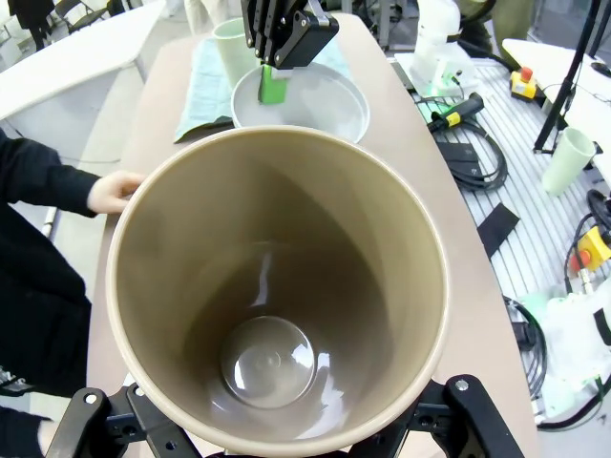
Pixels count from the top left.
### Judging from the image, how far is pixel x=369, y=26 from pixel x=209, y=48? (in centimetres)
184.7 centimetres.

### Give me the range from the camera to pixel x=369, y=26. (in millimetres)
2139 millimetres.

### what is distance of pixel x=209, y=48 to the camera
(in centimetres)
79.1 centimetres.

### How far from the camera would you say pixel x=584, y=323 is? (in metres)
0.379 metres.

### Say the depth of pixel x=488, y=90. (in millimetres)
878 millimetres.

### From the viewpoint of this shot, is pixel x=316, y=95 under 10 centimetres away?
No.

